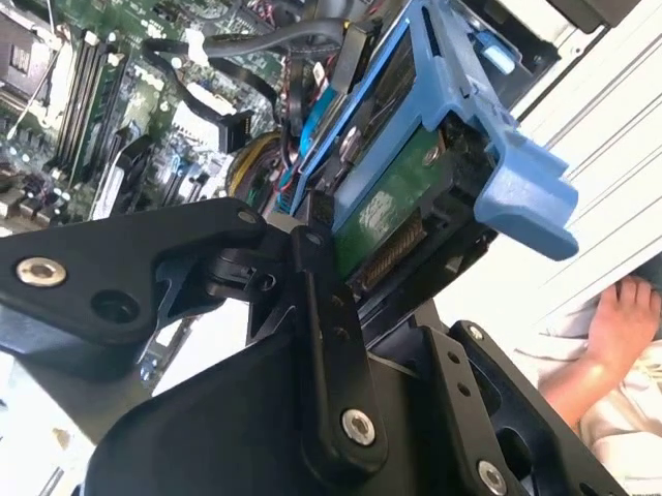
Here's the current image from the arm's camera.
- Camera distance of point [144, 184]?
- 40.7 centimeters
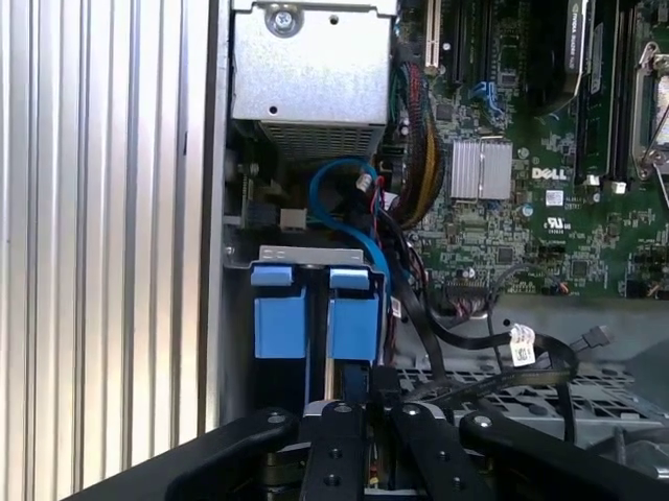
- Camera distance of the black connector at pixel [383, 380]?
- 14.6 centimeters
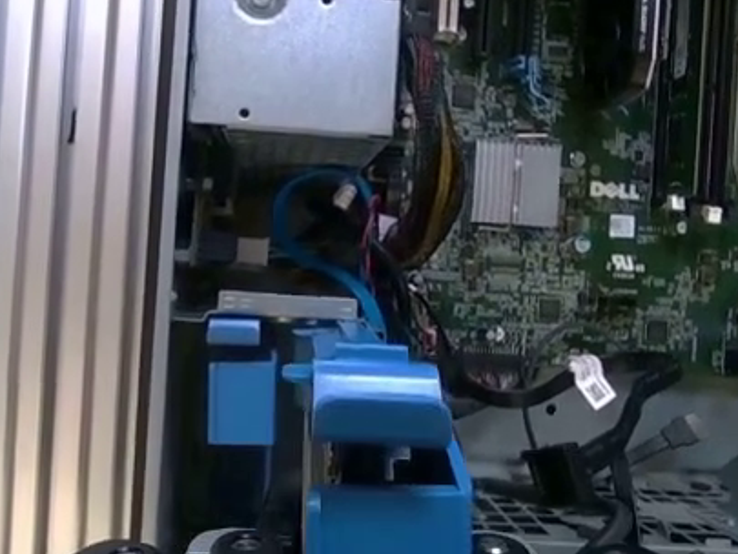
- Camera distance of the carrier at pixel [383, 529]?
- 10.2 centimeters
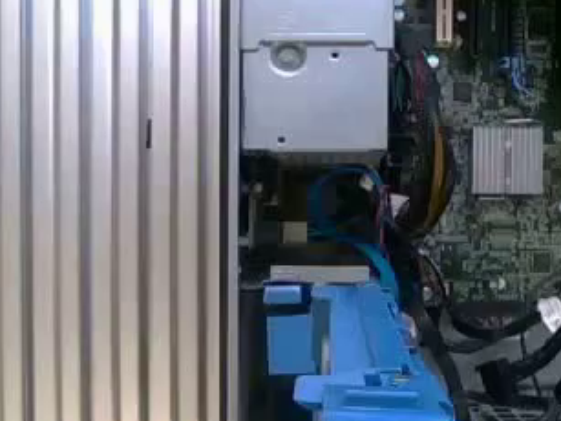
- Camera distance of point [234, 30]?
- 31.2 centimeters
